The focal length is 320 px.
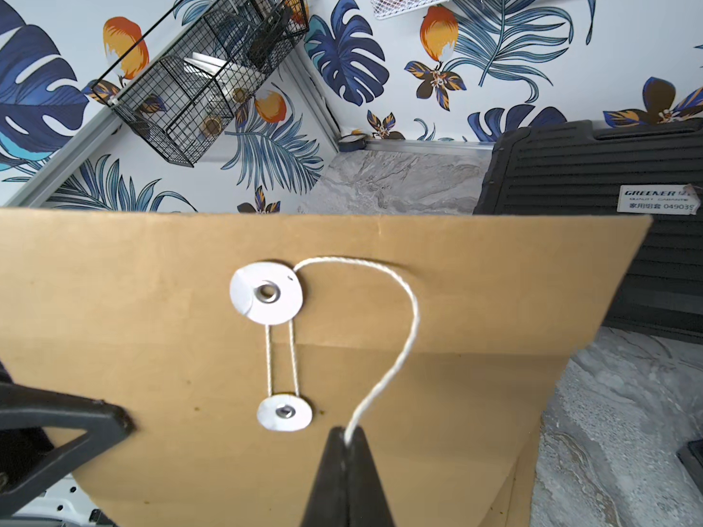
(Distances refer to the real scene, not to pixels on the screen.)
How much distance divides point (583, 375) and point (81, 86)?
838 millimetres

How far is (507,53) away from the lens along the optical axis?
20.36 inches

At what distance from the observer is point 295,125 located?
846 mm

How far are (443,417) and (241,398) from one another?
8.4 cm

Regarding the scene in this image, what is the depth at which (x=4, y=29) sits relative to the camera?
0.459 metres

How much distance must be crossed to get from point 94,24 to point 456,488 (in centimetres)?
76.3

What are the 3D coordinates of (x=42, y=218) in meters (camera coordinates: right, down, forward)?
(-0.096, -0.013, 0.099)

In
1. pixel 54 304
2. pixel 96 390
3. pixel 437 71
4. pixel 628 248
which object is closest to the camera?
pixel 628 248

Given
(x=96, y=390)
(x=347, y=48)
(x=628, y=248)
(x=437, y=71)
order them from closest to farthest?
(x=628, y=248) → (x=96, y=390) → (x=437, y=71) → (x=347, y=48)

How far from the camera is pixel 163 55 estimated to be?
578 millimetres

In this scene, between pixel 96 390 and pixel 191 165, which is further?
pixel 191 165

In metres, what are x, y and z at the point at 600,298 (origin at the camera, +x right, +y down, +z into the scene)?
(0.072, 0.009, 0.093)

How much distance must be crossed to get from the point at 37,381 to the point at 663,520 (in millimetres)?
481

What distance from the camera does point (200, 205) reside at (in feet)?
2.379

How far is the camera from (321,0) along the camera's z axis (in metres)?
0.628

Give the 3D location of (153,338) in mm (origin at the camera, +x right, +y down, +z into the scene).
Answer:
(-74, 26, 120)

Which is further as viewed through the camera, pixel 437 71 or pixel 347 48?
pixel 347 48

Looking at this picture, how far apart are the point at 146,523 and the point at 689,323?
488 mm

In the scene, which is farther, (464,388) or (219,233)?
(464,388)

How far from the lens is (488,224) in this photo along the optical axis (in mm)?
86

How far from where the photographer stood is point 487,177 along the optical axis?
50.7 cm

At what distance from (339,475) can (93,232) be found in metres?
0.098

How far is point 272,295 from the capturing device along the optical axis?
4.21 inches
